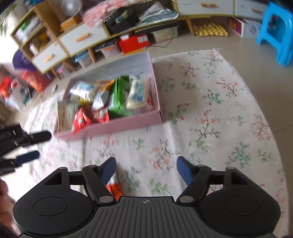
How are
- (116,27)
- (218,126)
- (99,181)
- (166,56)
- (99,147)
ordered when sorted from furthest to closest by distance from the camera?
(116,27)
(166,56)
(99,147)
(218,126)
(99,181)

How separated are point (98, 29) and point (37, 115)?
735 mm

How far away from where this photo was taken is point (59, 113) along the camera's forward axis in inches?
10.76

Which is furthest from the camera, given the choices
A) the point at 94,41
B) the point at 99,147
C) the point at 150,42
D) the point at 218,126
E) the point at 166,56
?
the point at 150,42

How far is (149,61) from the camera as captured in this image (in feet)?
1.095

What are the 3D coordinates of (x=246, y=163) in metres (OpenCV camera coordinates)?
(0.166, 0.062, 0.177)

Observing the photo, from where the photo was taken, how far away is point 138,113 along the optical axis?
0.761 ft

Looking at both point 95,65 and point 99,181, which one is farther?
point 95,65

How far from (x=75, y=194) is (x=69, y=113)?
0.269m

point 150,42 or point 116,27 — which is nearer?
point 116,27

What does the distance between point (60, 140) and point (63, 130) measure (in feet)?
0.219

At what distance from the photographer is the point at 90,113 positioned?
264mm

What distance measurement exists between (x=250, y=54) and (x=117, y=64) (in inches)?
37.62

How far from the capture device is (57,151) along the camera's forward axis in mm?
294

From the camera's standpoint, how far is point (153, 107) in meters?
0.229

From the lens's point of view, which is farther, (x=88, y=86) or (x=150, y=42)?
(x=150, y=42)

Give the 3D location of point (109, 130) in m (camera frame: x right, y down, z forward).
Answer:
(-0.074, 0.008, 0.260)

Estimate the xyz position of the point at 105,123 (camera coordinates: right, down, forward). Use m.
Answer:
(-0.074, -0.005, 0.238)

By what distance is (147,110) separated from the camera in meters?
0.229

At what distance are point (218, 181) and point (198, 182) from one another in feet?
0.064

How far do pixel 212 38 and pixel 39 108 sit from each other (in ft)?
3.865

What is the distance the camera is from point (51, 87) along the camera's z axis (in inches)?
44.08

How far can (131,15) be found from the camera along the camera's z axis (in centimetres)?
71.1
